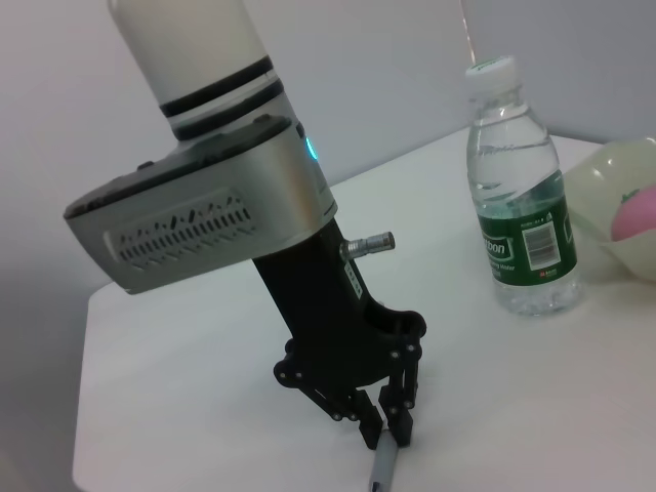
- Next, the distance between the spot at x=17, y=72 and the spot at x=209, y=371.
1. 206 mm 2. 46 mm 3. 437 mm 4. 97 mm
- 3
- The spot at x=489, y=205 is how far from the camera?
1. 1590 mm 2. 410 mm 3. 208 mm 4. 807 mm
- 2
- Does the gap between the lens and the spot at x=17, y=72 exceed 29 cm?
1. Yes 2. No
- 1
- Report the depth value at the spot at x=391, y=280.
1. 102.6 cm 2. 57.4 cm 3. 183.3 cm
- 2
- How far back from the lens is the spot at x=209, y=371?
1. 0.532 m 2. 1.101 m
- 1
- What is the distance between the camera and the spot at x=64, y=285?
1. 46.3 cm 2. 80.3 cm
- 2
